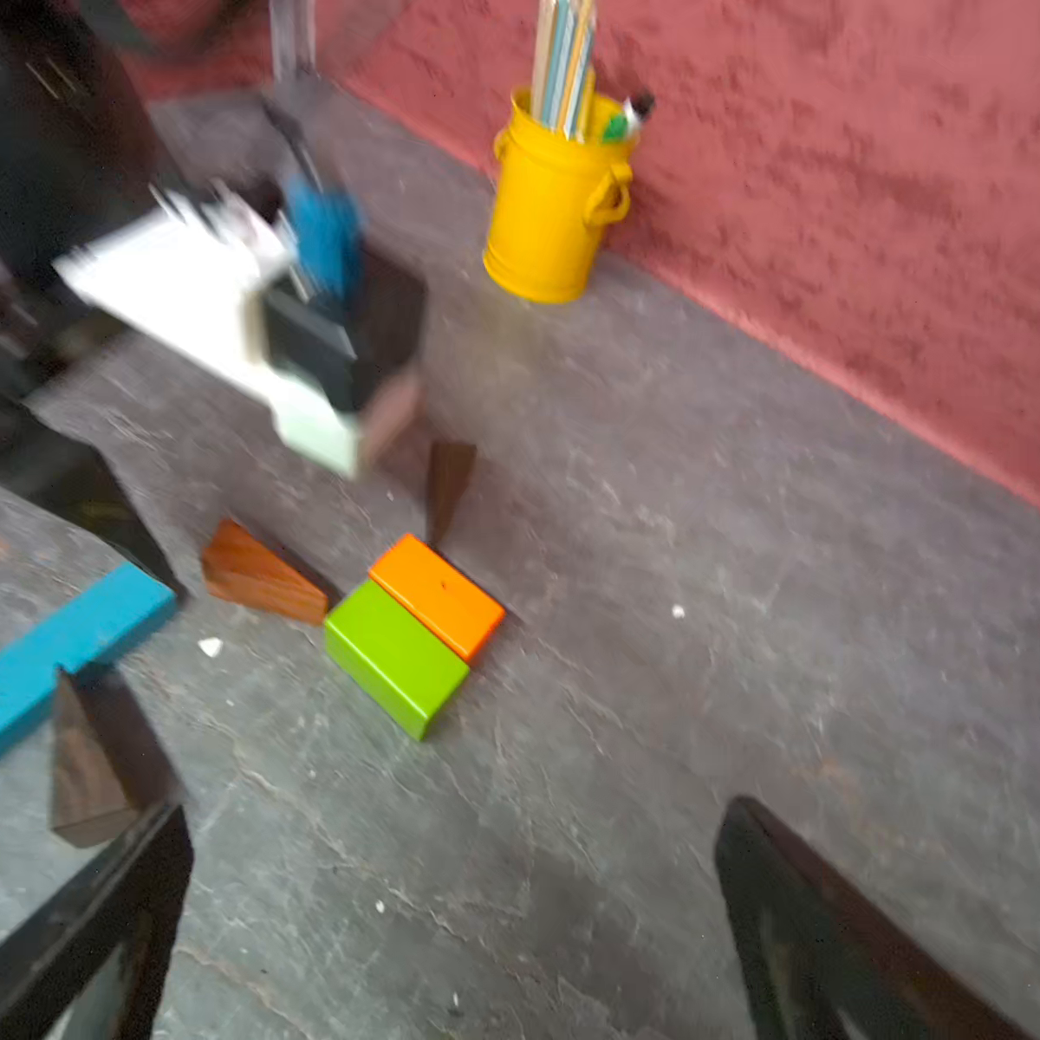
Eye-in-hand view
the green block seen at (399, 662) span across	3.6 cm
